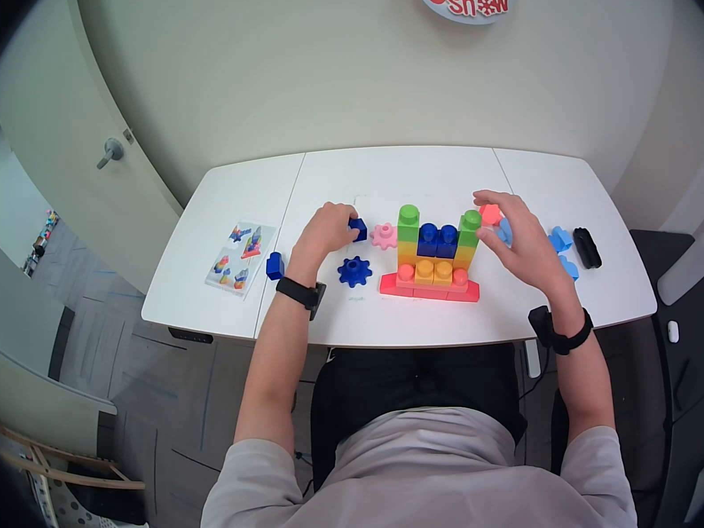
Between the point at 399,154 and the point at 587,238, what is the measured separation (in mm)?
585

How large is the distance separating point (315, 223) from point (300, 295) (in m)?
0.126

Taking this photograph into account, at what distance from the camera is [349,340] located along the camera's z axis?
0.509m

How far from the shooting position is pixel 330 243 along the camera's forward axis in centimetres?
44.8

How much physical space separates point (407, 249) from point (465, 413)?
0.317 metres

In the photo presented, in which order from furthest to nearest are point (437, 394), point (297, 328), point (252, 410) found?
point (437, 394)
point (297, 328)
point (252, 410)

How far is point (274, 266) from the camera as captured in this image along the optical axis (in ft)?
1.870

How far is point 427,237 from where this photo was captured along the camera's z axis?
1.363 feet

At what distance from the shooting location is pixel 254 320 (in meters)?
0.540

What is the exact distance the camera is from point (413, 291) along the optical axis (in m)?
0.495

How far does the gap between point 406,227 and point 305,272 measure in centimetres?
16.9

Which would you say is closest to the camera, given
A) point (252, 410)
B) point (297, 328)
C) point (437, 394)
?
point (252, 410)

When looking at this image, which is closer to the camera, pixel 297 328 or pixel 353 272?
pixel 297 328

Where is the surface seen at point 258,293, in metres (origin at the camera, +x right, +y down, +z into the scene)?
(-0.205, 0.064, 0.572)

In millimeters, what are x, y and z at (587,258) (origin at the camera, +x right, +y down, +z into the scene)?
(561, -9, 470)

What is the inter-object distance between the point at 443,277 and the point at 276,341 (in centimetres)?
28.7

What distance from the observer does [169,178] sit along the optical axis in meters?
0.961

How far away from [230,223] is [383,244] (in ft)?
1.417

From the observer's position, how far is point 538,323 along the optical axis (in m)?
0.336

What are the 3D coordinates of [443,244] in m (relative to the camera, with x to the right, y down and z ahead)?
(0.147, -0.031, 0.418)

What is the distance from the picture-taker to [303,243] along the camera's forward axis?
439mm
